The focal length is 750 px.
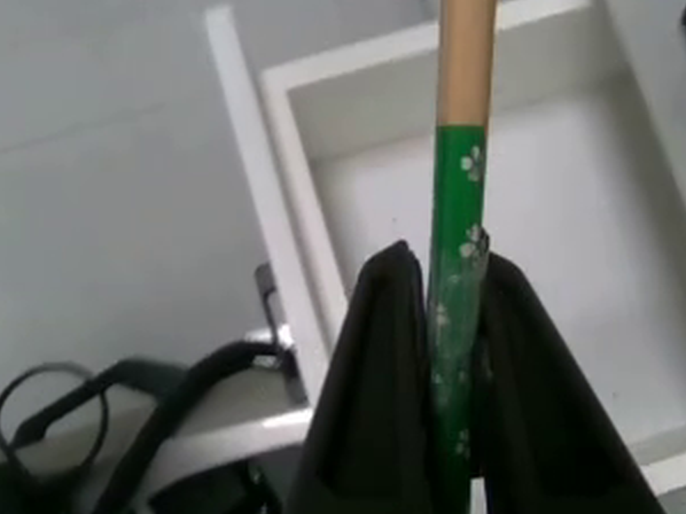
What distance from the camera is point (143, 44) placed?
109.4 cm

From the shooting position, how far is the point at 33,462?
73.0cm

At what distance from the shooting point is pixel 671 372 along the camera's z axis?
1.816ft

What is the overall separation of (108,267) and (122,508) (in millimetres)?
405

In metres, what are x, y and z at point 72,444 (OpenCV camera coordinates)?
(-0.265, 0.184, 0.734)

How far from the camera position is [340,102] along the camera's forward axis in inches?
20.45

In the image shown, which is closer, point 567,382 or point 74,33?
point 567,382

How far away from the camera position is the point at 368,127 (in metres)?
0.572

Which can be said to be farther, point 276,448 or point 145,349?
point 145,349

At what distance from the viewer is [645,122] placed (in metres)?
0.593

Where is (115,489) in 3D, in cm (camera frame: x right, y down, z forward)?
(-21.5, 22.1, 70.4)

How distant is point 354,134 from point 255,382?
296 millimetres

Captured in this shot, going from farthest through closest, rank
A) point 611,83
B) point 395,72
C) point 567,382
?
point 611,83, point 395,72, point 567,382

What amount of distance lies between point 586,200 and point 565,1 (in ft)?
0.561

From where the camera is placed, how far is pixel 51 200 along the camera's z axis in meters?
1.069

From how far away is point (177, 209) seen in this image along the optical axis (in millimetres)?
1037

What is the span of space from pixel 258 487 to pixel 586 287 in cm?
38.5
